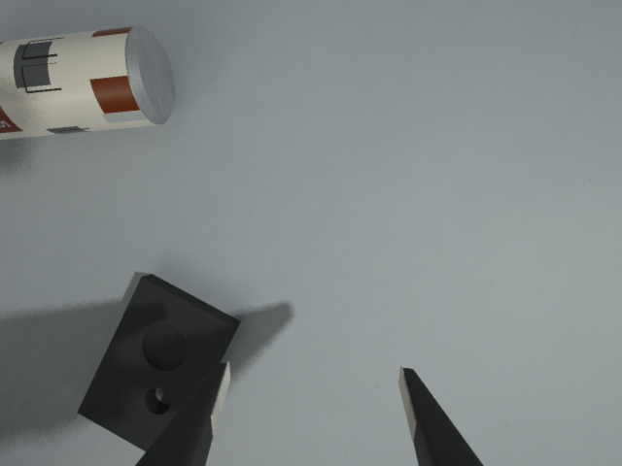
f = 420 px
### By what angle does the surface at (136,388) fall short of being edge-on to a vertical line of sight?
90°

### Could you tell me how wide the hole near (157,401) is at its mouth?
1.7 cm

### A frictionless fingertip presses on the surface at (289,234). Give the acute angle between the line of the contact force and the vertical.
0°

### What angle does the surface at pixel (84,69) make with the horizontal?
5°

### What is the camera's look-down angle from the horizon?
84°

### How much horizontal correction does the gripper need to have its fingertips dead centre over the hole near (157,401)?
11.7 cm

